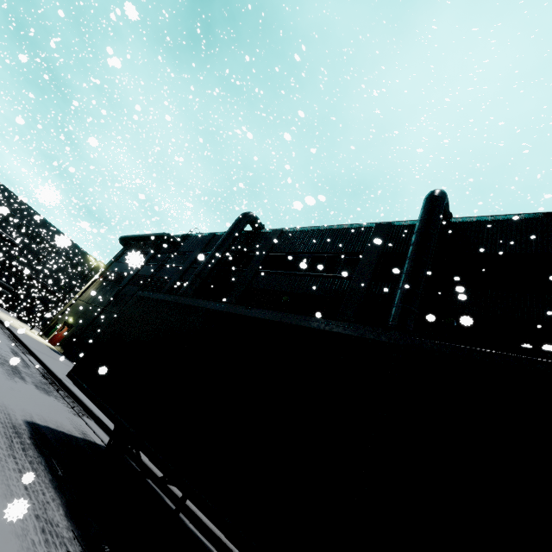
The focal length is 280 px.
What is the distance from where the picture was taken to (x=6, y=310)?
44000 millimetres

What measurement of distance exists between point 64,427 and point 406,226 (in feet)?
55.7

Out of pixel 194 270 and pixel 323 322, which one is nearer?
pixel 323 322

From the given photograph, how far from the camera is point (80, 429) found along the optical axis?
27.2 ft

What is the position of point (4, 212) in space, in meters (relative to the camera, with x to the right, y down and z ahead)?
(-6.17, -1.44, 6.28)

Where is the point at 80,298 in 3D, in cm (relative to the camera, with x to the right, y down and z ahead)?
(-2202, 258, 3111)

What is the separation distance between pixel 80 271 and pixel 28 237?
9651mm

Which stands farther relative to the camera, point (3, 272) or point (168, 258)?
point (3, 272)

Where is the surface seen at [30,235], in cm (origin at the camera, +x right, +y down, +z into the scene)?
(-4242, -708, 4772)

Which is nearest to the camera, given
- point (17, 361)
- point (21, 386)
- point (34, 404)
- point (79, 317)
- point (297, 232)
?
point (17, 361)

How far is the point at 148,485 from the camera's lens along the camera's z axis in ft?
22.3

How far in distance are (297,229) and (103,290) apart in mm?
22682

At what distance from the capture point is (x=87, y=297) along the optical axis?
3034 centimetres

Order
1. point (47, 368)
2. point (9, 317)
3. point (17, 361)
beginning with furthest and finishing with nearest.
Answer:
point (9, 317), point (47, 368), point (17, 361)

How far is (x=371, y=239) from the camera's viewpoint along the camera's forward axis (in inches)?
626

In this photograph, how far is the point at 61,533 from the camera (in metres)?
3.66

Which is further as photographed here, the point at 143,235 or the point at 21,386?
the point at 143,235

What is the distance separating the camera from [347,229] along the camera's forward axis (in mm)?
17797

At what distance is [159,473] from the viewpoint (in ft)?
23.7

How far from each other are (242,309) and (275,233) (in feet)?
53.1

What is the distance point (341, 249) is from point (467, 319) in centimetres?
1436

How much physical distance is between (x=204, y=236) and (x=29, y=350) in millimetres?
15528

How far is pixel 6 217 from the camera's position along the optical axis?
4525cm
